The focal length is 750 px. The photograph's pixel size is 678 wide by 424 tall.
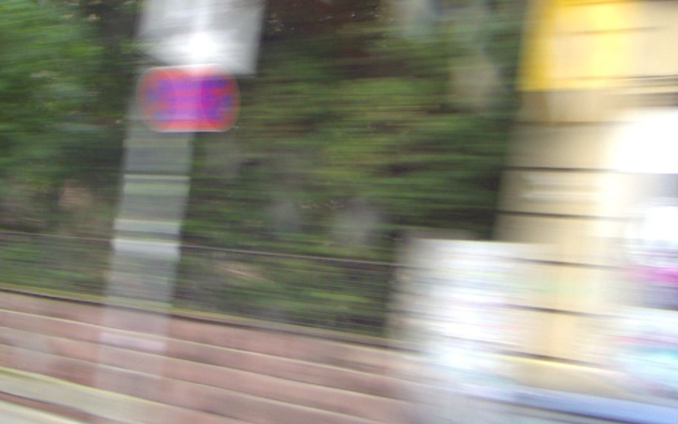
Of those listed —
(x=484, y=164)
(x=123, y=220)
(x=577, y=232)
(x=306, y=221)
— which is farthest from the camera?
(x=123, y=220)

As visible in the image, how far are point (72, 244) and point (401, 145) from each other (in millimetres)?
3689

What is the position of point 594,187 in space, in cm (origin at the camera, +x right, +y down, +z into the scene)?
(170, -14, 554)

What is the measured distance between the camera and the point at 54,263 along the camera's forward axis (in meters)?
7.73

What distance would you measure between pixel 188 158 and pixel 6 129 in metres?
3.06

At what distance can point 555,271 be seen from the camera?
555 centimetres

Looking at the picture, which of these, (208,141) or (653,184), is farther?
(208,141)

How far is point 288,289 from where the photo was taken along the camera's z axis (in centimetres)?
676

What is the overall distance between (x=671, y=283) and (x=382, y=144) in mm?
2387

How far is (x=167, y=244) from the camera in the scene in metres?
7.22

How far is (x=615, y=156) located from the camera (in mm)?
5577

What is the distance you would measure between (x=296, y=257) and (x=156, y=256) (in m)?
1.53

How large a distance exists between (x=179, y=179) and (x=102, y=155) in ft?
6.08

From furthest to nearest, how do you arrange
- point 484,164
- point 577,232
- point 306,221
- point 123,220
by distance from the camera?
point 123,220 > point 306,221 > point 484,164 > point 577,232

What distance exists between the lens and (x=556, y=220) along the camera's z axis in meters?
5.59

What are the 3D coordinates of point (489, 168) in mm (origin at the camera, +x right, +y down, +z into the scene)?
(1180, -321, 6452)

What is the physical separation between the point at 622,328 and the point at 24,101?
7.16 meters

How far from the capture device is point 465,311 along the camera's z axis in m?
5.67

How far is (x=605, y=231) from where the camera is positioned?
5.51 m

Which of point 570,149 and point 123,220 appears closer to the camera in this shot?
point 570,149

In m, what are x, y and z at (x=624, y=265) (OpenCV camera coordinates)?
(1.96, 0.38, 5.64)

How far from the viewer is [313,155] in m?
6.81

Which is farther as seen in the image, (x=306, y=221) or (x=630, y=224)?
(x=306, y=221)
